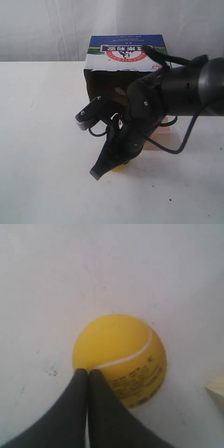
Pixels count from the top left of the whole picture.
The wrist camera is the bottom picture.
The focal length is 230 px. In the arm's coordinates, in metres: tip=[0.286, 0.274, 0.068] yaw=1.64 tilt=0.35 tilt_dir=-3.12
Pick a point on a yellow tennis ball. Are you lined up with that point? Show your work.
Yellow tennis ball: pixel (122, 350)
Where the gripper would land: (85, 368)
Error right in the picture ≈ 0.019 m
Error up in the picture ≈ 0.018 m
Picture right, in the arm's axes = (cos(yaw), sin(yaw)) = (cos(1.64), sin(1.64)) = (-0.069, 0.998)
Picture up, in the arm's axes = (-sin(yaw), cos(yaw)) = (-0.998, -0.069)
Move = error right × picture right + error up × picture up = 0.019 × (-0.069, 0.998) + 0.018 × (-0.998, -0.069) = (-0.019, 0.018) m
New position = tip + move = (0.286, 0.274) + (-0.019, 0.018) = (0.267, 0.292) m
Distance to move = √((-0.019)² + 0.018²) = 0.026 m
Lined up (within 0.02 m)? 0.026 ≥ 0.02, so no
